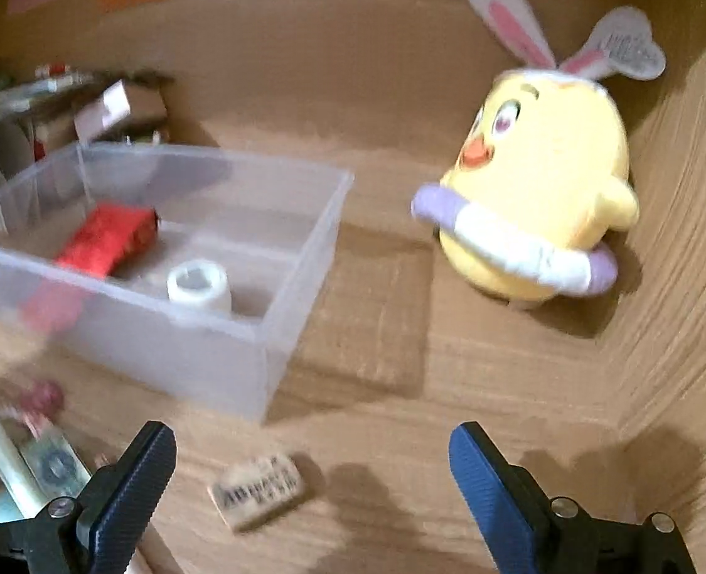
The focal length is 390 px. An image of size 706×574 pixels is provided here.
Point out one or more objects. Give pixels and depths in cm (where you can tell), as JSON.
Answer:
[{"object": "small eraser", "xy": [262, 490], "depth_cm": 14.5}, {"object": "clear plastic bin", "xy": [299, 299]}, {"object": "white roll", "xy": [199, 287], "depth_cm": 22.1}, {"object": "red box", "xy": [105, 239], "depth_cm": 24.7}]

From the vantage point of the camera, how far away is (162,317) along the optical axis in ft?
0.464

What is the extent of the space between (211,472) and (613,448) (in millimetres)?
239

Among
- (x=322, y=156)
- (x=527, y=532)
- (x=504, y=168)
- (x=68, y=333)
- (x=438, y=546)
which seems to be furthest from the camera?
(x=322, y=156)

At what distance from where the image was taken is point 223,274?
0.730ft

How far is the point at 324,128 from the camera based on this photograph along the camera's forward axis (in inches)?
14.19

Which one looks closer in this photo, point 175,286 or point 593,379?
point 175,286

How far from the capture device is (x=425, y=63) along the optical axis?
1.011 ft

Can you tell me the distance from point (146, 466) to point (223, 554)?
0.081 m

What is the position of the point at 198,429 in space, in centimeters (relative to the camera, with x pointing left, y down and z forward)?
(7.6, 7.0, 17.2)

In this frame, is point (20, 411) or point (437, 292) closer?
point (20, 411)

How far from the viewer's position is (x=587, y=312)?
0.289 meters

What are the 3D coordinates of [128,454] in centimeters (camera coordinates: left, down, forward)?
(5.7, 4.2, 8.0)

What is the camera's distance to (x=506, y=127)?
0.224 meters

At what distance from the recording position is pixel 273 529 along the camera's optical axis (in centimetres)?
14.0

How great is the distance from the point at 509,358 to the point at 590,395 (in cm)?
6.9

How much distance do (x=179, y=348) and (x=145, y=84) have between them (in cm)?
31.7

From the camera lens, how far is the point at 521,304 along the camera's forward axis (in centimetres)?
27.9
